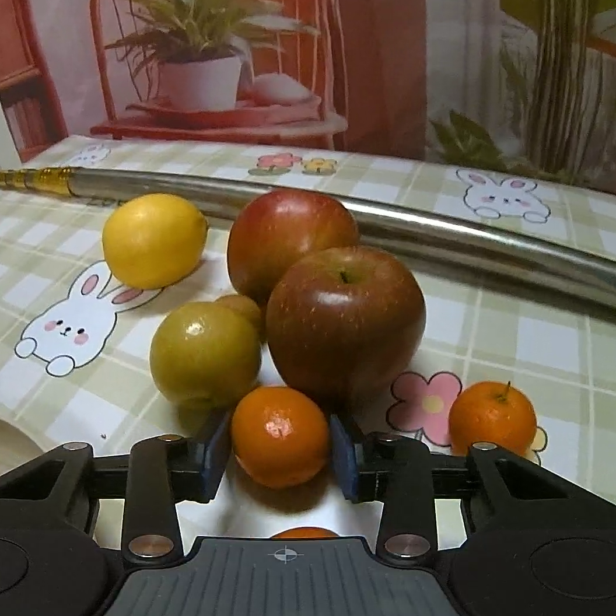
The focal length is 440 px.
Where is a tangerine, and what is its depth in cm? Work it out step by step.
Position in the image: (281, 434)
Endpoints: (274, 386), (285, 488)
Size in pixels = sqrt((285 - 274)^2 + (488 - 386)^2) = 103 px
Actual size ≈ 3.7 cm
Distance from the camera = focal length * actual size / size in pixels = 440 * 3.7 / 103 = 15.8 cm
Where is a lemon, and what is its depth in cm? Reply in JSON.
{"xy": [154, 240], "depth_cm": 22.9}
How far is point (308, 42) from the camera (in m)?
0.496
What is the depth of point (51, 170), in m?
0.388
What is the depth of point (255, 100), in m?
0.581
